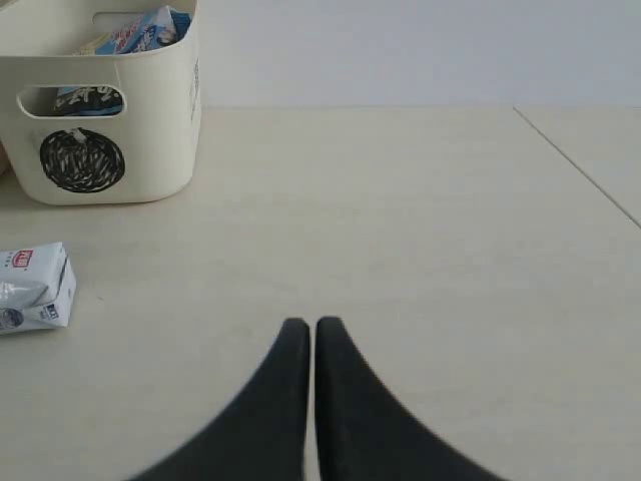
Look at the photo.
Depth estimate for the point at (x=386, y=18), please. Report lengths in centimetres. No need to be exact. Approximately 61 cm.
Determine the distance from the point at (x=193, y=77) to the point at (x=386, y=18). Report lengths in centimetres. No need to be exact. Approximately 25 cm.
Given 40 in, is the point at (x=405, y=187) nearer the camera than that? Yes.
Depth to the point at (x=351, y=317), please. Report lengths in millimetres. Approximately 356 mm.
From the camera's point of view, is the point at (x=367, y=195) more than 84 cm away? No.
